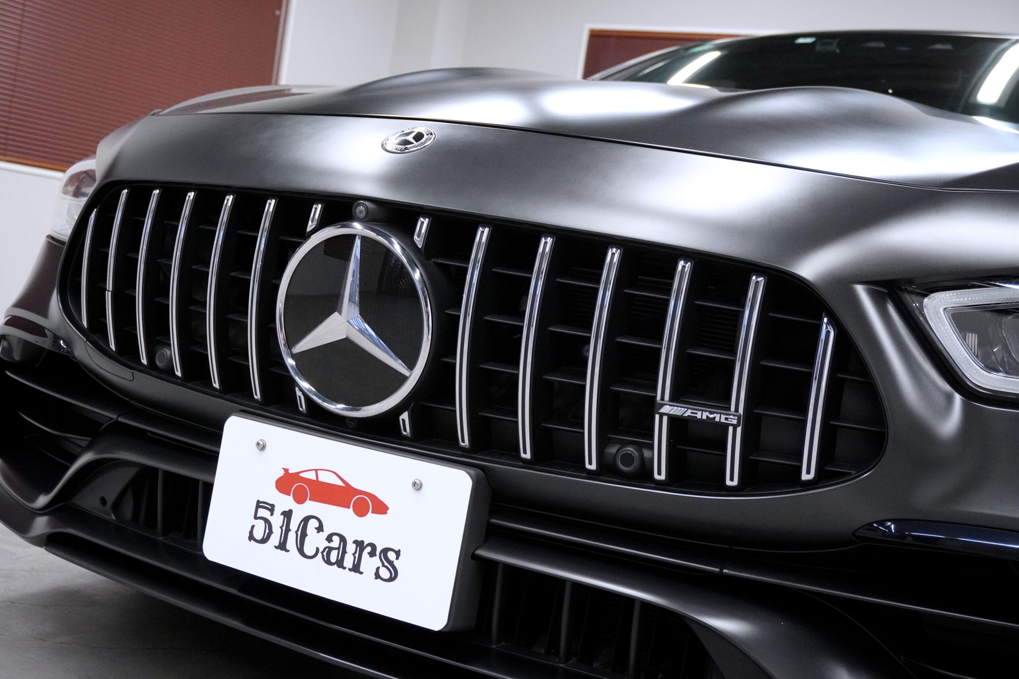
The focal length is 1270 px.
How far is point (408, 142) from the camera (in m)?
1.378
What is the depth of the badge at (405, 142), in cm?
138.2
